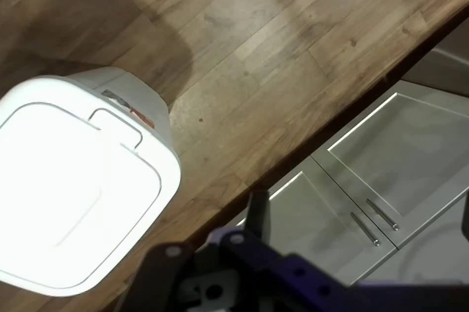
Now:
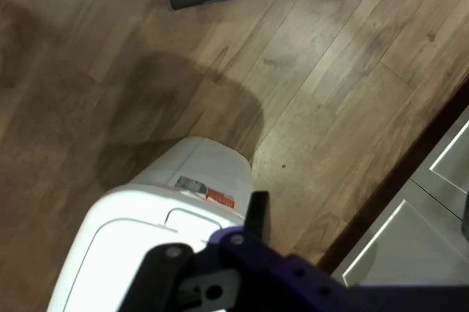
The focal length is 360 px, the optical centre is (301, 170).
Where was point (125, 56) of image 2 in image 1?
out of view
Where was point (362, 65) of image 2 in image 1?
[292, 48]
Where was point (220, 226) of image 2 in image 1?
[141, 136]
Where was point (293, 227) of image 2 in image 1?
[197, 180]
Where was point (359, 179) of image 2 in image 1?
[267, 149]
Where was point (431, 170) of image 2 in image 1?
[328, 151]
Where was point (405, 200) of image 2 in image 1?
[302, 172]
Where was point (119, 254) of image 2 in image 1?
[34, 138]
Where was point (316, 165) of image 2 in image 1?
[231, 127]
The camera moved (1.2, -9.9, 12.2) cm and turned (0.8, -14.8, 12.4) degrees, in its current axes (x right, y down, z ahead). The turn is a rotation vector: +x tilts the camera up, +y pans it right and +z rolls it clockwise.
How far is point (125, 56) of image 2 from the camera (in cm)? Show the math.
Match in image 1: out of view, so can't triangulate
Estimated depth ≈ 102.2 cm
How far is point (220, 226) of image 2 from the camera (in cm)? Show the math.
Match in image 1: (141, 136)
Lens distortion: small
Without the rotation = (141, 136) rotated by (-0.8, 14.8, -12.4) degrees = (240, 166)
Shift in y = 166 - 226 = -60 px
Pixels from centre = 166 - 170 = -4 px
Depth = (focal length × move down - pixels from centre × move ahead) / shift = (360 × (-9.9) - (-4) × 12.2) / (-60) = (-3564 - (-48.8)) / (-60) = -3515.2 / (-60) = 58.6 cm
